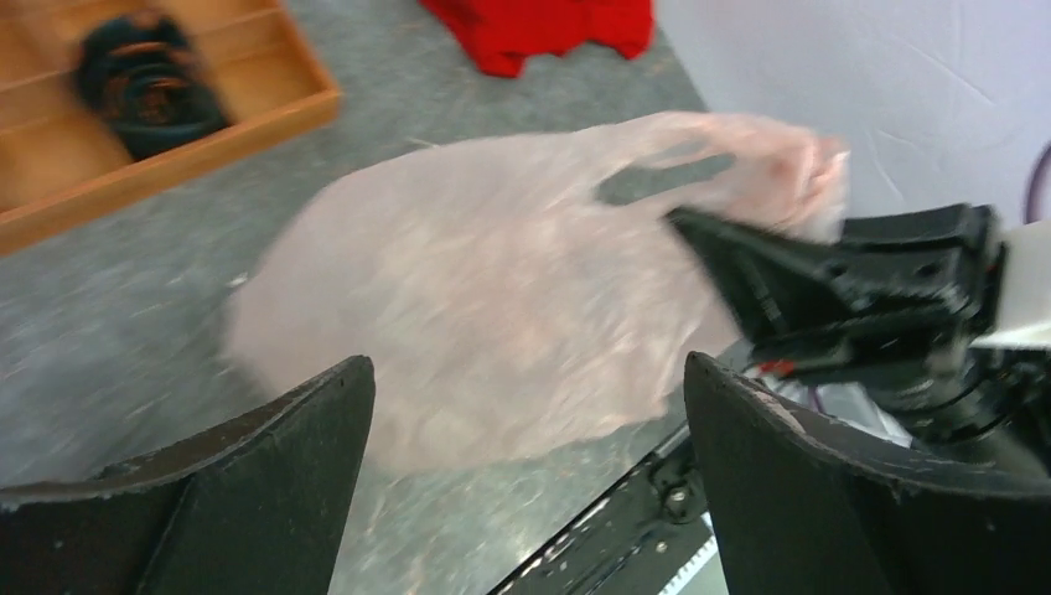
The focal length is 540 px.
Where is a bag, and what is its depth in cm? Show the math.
Location: (519, 296)
Edge pixels: (517, 135), (564, 444)
Size in pixels = √((564 - 517)² + (444 - 135)²) = 313 px
Physical size ≈ 16.6 cm
Depth = focal length · physical size / size in pixels = 540 · 16.6 / 313 = 28.6 cm
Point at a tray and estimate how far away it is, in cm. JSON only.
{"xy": [71, 176], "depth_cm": 41.3}
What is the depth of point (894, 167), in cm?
61.0
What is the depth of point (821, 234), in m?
0.24
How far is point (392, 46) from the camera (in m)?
0.55
